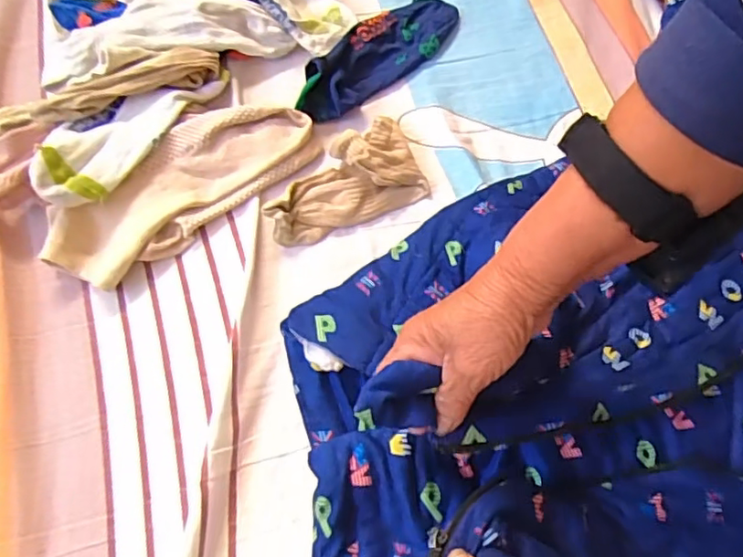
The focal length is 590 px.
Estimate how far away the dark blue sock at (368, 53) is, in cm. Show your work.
Edge pixels: (295, 107), (456, 8)
Physical span ≈ 17.2 cm
Span in pixels = sqrt((456 - 295)^2 + (107 - 8)^2) = 189 px
Depth = focal length * physical span / span in pixels = 590 * 17.2 / 189 = 53.7 cm
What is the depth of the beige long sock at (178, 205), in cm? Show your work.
Edge pixels: (59, 269), (294, 110)
Physical span ≈ 22.7 cm
Span in pixels = sqrt((294 - 59)^2 + (269 - 110)^2) = 284 px
Depth = focal length * physical span / span in pixels = 590 * 22.7 / 284 = 47.2 cm
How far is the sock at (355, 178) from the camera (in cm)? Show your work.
Edge pixels: (264, 215), (412, 151)
Physical span ≈ 13.2 cm
Span in pixels = sqrt((412 - 264)^2 + (215 - 151)^2) = 161 px
Depth = focal length * physical span / span in pixels = 590 * 13.2 / 161 = 48.4 cm
